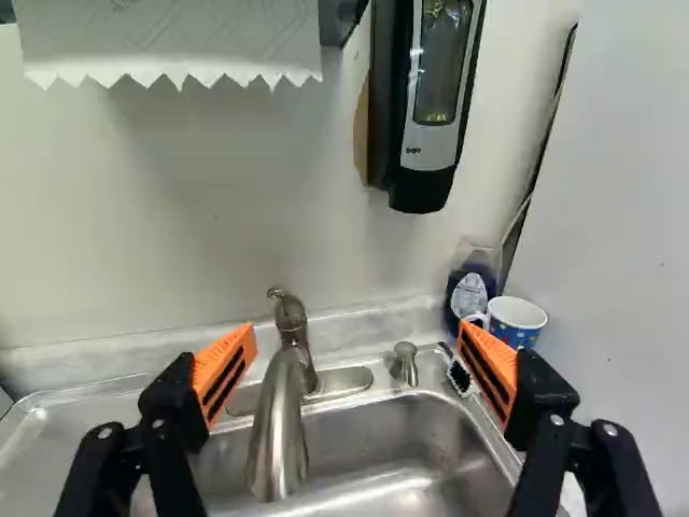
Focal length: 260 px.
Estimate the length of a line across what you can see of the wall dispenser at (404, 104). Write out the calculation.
True size ≈ 12.8 cm
Opposite edges: (369, 103), (468, 107)
Size in the image = √((468 − 369)² + (107 − 103)²) = 99 px
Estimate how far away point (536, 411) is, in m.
0.108
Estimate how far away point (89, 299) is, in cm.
41.6
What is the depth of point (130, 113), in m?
0.322
